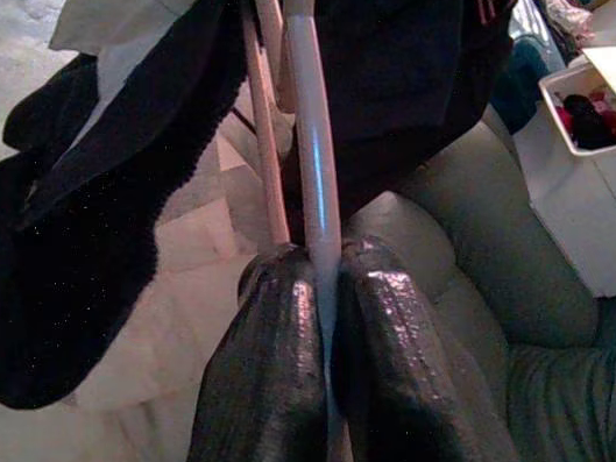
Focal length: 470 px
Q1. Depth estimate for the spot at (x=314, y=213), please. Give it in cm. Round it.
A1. 9 centimetres

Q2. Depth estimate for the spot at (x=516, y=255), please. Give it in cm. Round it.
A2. 90 centimetres

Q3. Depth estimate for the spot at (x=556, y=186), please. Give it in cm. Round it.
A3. 89 centimetres

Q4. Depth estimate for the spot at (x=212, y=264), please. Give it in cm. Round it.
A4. 100 centimetres

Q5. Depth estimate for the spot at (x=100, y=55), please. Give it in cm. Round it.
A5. 24 centimetres

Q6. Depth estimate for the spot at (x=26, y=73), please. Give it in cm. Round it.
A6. 89 centimetres

